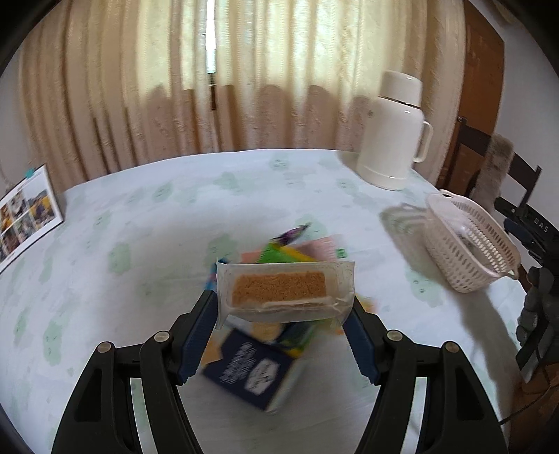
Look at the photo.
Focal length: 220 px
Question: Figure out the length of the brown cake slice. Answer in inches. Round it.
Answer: 2 inches

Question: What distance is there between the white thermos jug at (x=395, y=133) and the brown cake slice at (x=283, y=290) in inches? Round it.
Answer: 15 inches

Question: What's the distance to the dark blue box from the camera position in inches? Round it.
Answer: 6 inches

